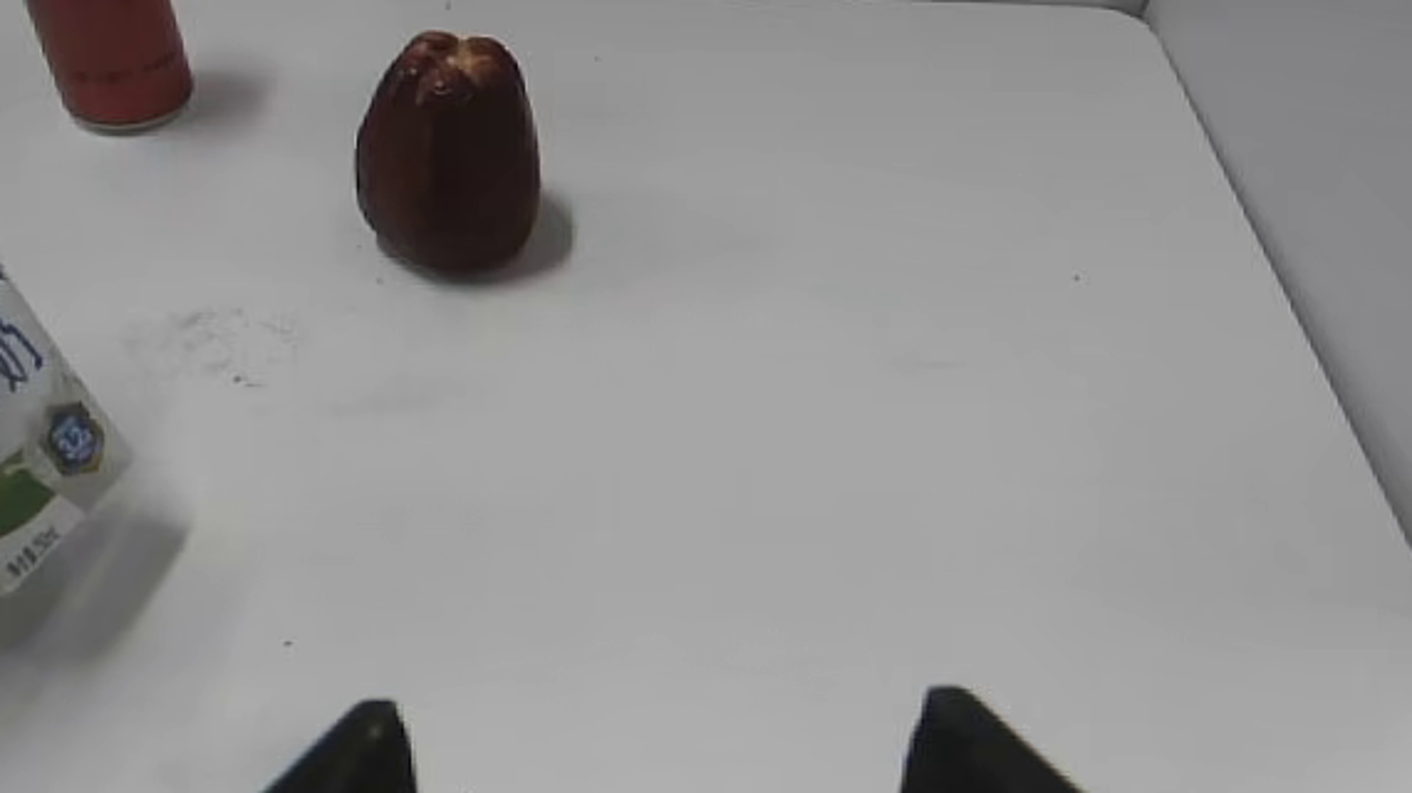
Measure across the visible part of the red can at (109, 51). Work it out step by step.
True span ≈ 5.8 cm
Opposite edges: (50, 70), (178, 31)
Span in the image = sqrt((178 - 50)^2 + (70 - 31)^2) = 134 px
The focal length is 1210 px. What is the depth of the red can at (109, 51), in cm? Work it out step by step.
Distance from the camera = focal length * true span / span in the image = 1210 * 5.8 / 134 = 52.4 cm
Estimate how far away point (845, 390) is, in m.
0.437
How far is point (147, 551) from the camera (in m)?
0.398
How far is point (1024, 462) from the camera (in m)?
0.411
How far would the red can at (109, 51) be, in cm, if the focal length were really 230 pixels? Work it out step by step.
Distance from the camera = focal length * true span / span in the image = 230 * 5.8 / 134 = 10.0 cm
